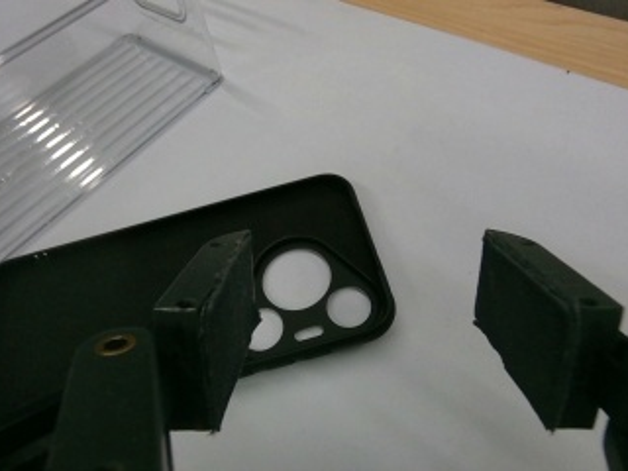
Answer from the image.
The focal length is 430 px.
Which object, the spot at pixel 495,226 or the spot at pixel 281,438, has more distance to the camera?
My answer is the spot at pixel 495,226.

How far is the spot at pixel 205,157 from where the picture was taken?
That's 223 mm.

Tell me the distance between the camera and the spot at pixel 295,267.
Depth: 182 mm.

Depth to the spot at pixel 344,232, please.
The camera is 188 mm from the spot at pixel 344,232.

From where this photo was taken, how far away is the spot at pixel 193,138?
It's about 232 mm away.

The spot at pixel 577,71 — depth?
Roughly 254 mm from the viewpoint.

What is the distance between the spot at pixel 577,71 and the spot at pixel 193,138, measured point to point?
My estimate is 233 mm.

Roughly how far is the spot at pixel 295,267 from the spot at pixel 495,226 in the actual scene?
Estimated: 88 mm.

